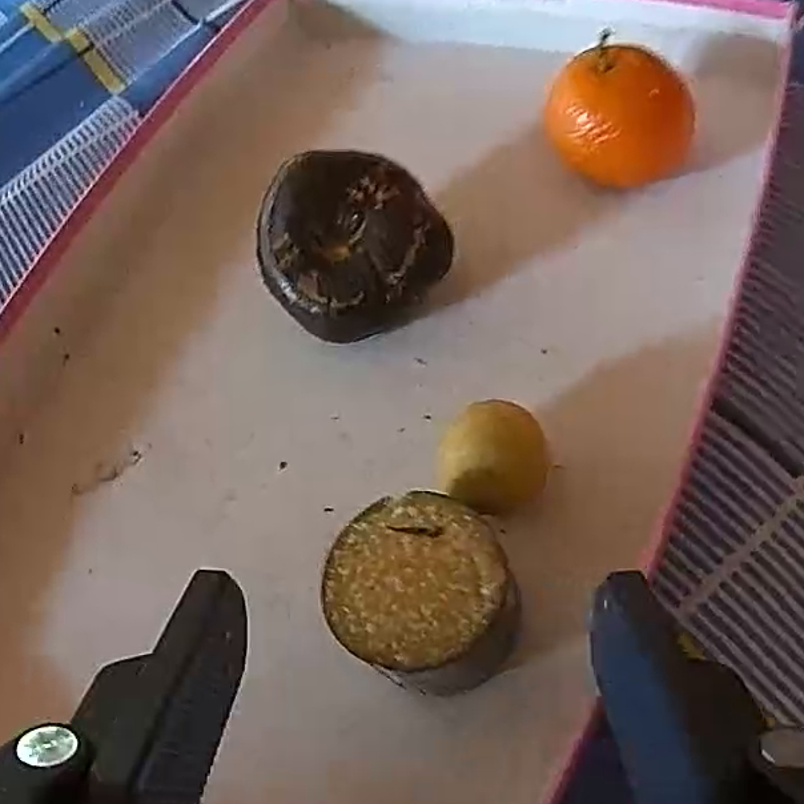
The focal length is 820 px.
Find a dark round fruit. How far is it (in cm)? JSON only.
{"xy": [349, 236], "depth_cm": 19.8}
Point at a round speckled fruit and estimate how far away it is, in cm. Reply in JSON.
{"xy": [489, 463], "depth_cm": 16.3}
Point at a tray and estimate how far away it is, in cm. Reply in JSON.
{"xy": [141, 422], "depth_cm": 21.8}
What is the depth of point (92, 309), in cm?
24.4
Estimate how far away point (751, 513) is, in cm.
16.5
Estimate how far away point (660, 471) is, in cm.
17.2
